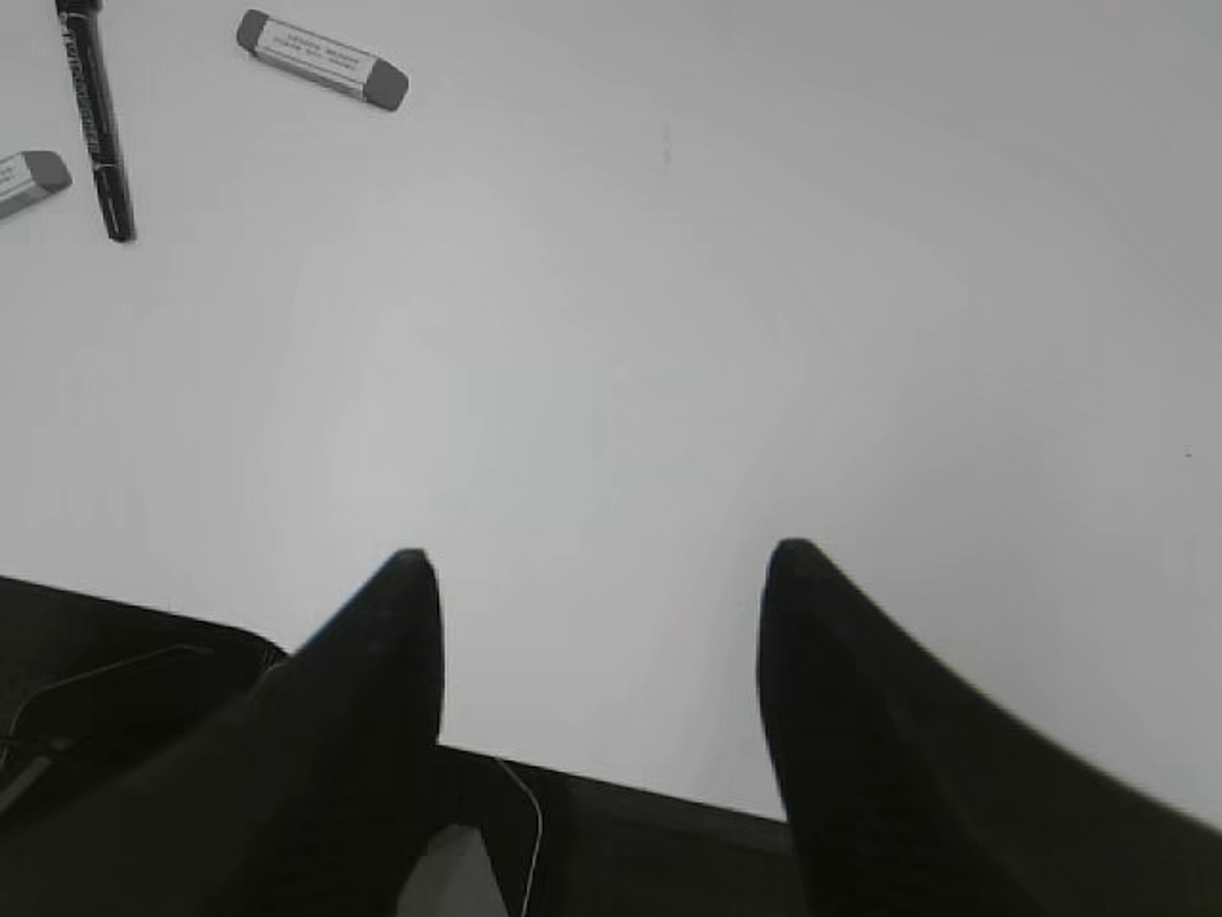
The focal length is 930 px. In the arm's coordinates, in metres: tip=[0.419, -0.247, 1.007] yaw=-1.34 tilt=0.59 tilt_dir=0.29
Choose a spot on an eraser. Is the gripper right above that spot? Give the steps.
Eraser: at (31, 176)
Spot straight below the gripper: (621, 592)
Gap right in the picture ≈ -0.218 m
Gap up in the picture ≈ 0.156 m
Picture right, in the arm's axes = (cos(yaw), sin(yaw)) = (cos(-1.34), sin(-1.34)) = (0.229, -0.973)
Picture up, in the arm's axes = (-sin(yaw), cos(yaw)) = (0.973, 0.229)
Move = gap right × picture right + gap up × picture up = -0.218 × (0.229, -0.973) + 0.156 × (0.973, 0.229) = (0.102, 0.248) m
Target = tip + move = (0.419, -0.247) + (0.102, 0.248) = (0.521, 0.001) m
Distance to move = √(0.102² + 0.248²) = 0.268 m
Lined up (within 0.02 m)? 0.268 ≥ 0.02, so no
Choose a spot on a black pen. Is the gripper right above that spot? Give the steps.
Black pen: at (104, 148)
Spot straight below the gripper: (621, 592)
Gap right in the picture ≈ -0.194 m
Gap up in the picture ≈ 0.169 m
Picture right, in the arm's axes = (cos(yaw), sin(yaw)) = (cos(-1.34), sin(-1.34)) = (0.229, -0.973)
Picture up, in the arm's axes = (-sin(yaw), cos(yaw)) = (0.973, 0.229)
Move = gap right × picture right + gap up × picture up = -0.194 × (0.229, -0.973) + 0.169 × (0.973, 0.229) = (0.120, 0.227) m
Target = tip + move = (0.419, -0.247) + (0.120, 0.227) = (0.539, -0.020) m
Distance to move = √(0.120² + 0.227²) = 0.257 m
Lined up (within 0.02 m)? 0.257 ≥ 0.02, so no
